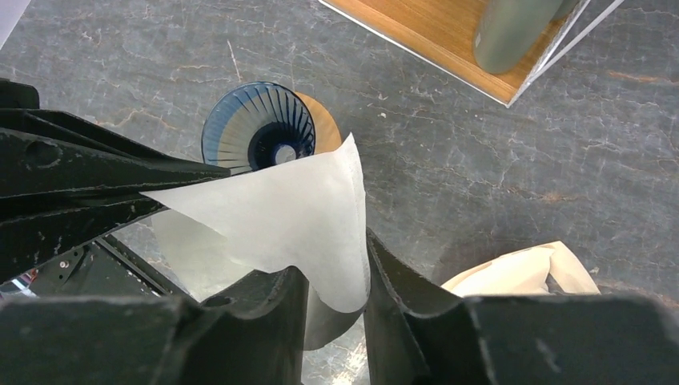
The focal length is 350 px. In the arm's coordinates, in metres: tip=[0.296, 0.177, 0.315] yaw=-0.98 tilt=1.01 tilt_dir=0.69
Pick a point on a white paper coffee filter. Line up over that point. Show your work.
White paper coffee filter: pixel (283, 212)
Spot straight below the gripper: (333, 234)
Gap right in the image ≈ -0.023 m
Gap up in the image ≈ 0.011 m
Image right, in the arm's axes = (cos(yaw), sin(yaw)) = (cos(-0.98), sin(-0.98)) = (0.557, -0.830)
Image up, in the arm's axes = (-sin(yaw), cos(yaw)) = (0.830, 0.557)
Move = gap right × image right + gap up × image up = -0.023 × (0.557, -0.830) + 0.011 × (0.830, 0.557) = (-0.004, 0.025) m
Goal = tip + move = (0.296, 0.177) + (-0.004, 0.025) = (0.292, 0.202) m
Distance to move = √((-0.004)² + 0.025²) = 0.025 m
Lined up already (within 0.02 m)? 0.025 ≥ 0.02, so no
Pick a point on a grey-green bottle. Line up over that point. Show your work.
Grey-green bottle: pixel (515, 19)
Spot straight below the gripper: (333, 234)
Gap right in the image ≈ 0.147 m
Gap up in the image ≈ 0.201 m
Image right, in the arm's axes = (cos(yaw), sin(yaw)) = (cos(-0.98), sin(-0.98)) = (0.557, -0.830)
Image up, in the arm's axes = (-sin(yaw), cos(yaw)) = (0.830, 0.557)
Move = gap right × image right + gap up × image up = 0.147 × (0.557, -0.830) + 0.201 × (0.830, 0.557) = (0.249, -0.010) m
Goal = tip + move = (0.296, 0.177) + (0.249, -0.010) = (0.545, 0.167) m
Distance to move = √(0.249² + (-0.010)²) = 0.249 m
Lined up already (within 0.02 m)? 0.249 ≥ 0.02, so no
